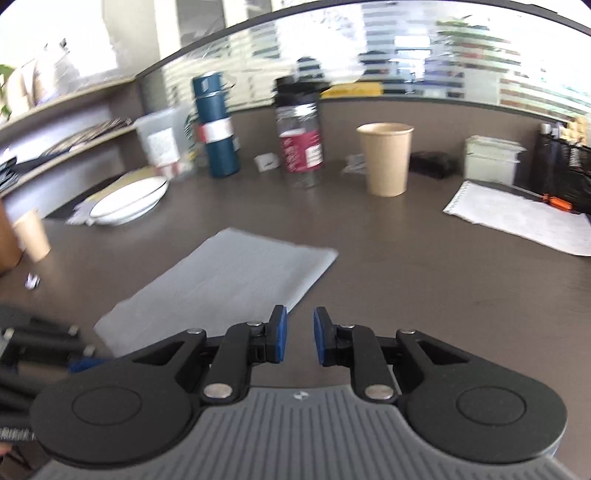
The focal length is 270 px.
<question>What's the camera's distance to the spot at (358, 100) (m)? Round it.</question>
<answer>Roughly 0.48 m</answer>
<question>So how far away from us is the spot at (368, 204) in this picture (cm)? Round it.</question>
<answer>Roughly 36 cm</answer>
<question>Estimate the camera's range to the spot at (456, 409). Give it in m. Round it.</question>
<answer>Roughly 0.04 m</answer>
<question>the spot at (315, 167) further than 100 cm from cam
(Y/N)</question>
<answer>N</answer>
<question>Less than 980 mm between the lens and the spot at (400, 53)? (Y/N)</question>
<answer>Y</answer>
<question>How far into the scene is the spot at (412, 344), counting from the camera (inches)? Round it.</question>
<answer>Roughly 3 in</answer>
